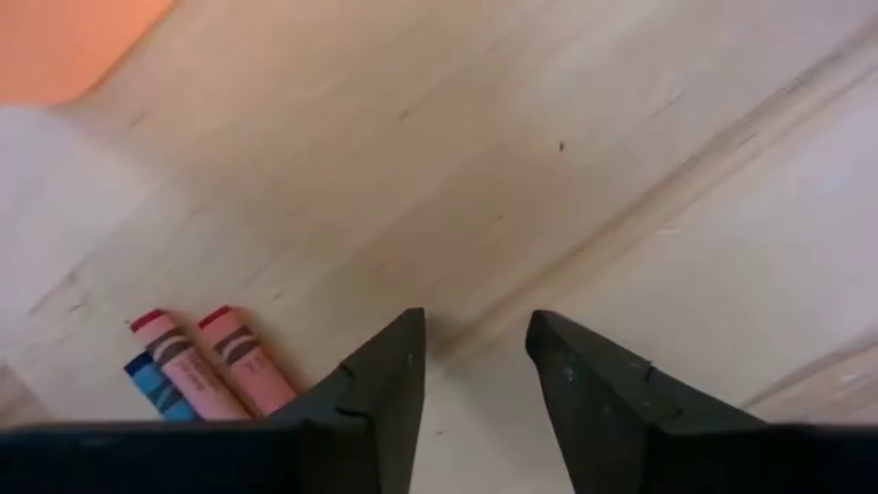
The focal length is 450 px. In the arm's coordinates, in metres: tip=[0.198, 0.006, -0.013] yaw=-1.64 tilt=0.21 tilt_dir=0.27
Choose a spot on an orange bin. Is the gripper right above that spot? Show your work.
Orange bin: at (69, 40)
Where the gripper would land: (484, 328)
Offset right in the picture ≈ -0.100 m
Offset up in the picture ≈ 0.070 m
Picture right, in the arm's axes = (cos(yaw), sin(yaw)) = (cos(-1.64), sin(-1.64)) = (-0.069, -0.998)
Picture up, in the arm's axes = (-sin(yaw), cos(yaw)) = (0.998, -0.069)
Move = offset right * picture right + offset up * picture up = -0.100 * (-0.069, -0.998) + 0.070 * (0.998, -0.069) = (0.077, 0.095) m
Target = tip + move = (0.198, 0.006) + (0.077, 0.095) = (0.275, 0.101) m
Distance to move = sqrt(0.077^2 + 0.095^2) = 0.122 m
Lined up (within 0.02 m)? 0.122 >= 0.02, so no
